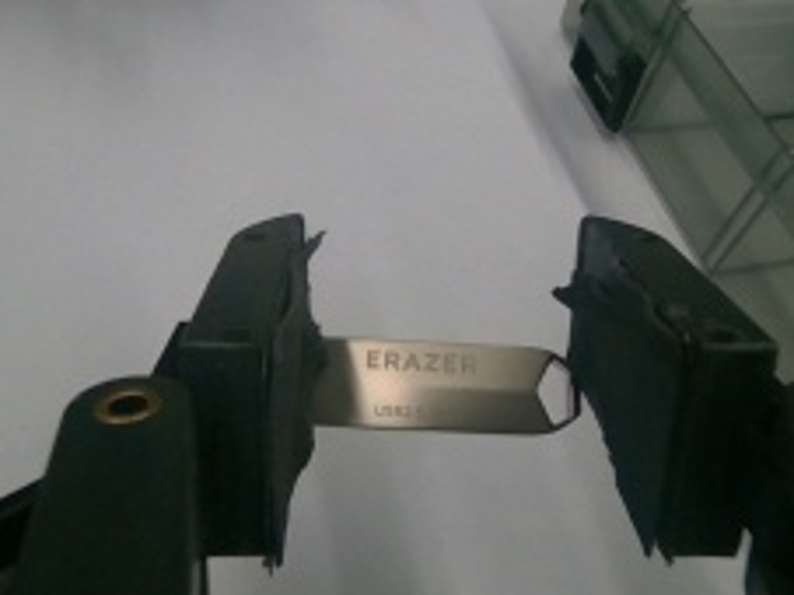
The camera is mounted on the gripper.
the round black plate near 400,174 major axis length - Not in frame
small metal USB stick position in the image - 442,386
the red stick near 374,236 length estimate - Not found
